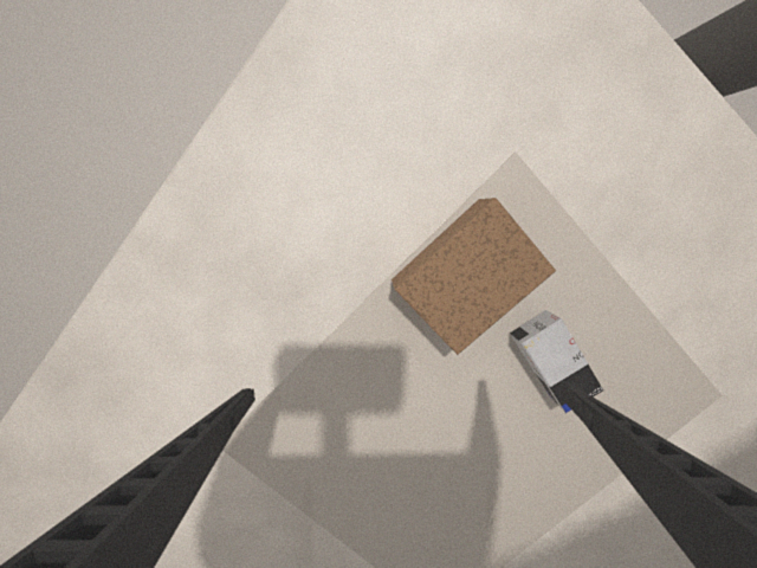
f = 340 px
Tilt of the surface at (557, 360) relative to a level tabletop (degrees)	0
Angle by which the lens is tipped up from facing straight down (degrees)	12
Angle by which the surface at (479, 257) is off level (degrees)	0
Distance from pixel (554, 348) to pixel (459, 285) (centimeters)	7
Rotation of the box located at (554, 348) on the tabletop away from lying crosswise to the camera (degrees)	55
